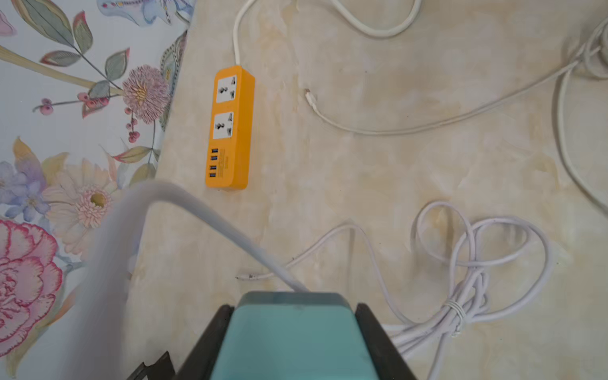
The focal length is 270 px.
### How far is the orange power strip at x=231, y=129 from me, looking through this camera? (Unit: cm)
around 34.9 cm

### Depth estimate for the spot at x=429, y=182, please. (Unit: cm)
around 26.8 cm

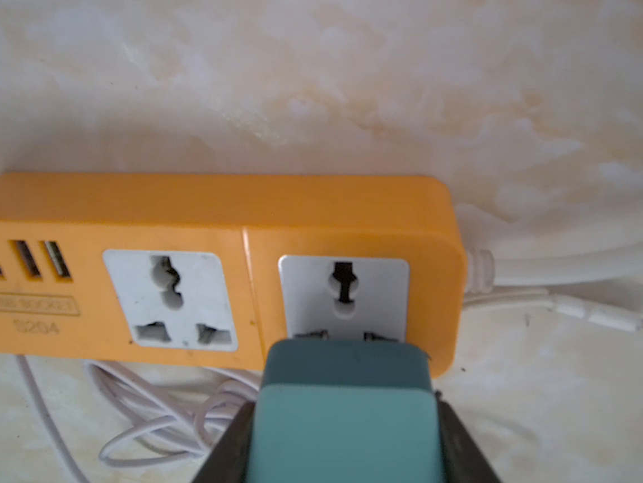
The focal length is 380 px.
### How far is the orange power strip at x=192, y=266 from me, looking through this camera? (Unit: cm)
around 10.1 cm

### Depth estimate for the spot at x=503, y=288, please. (Unit: cm)
around 12.7 cm

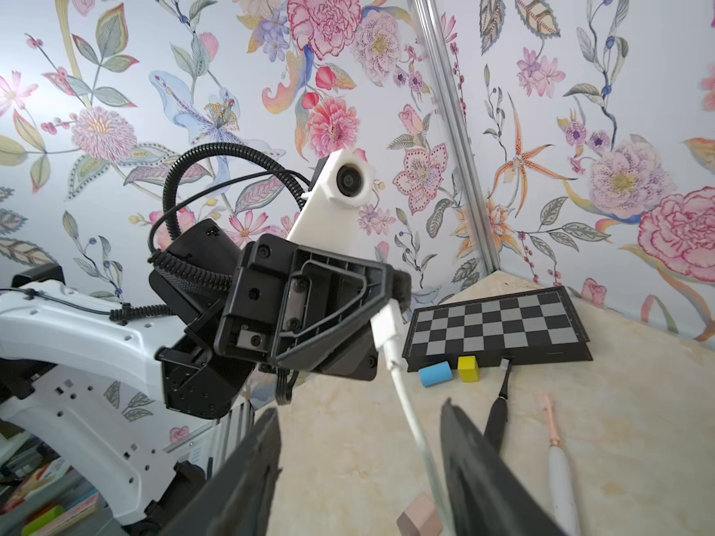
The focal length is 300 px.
### How far is the spot at x=122, y=36 from me, looking through this camera? (Unit: cm)
around 53.5 cm

### Depth estimate for the tabletop at x=664, y=416, please. (Unit: cm)
around 37.4 cm

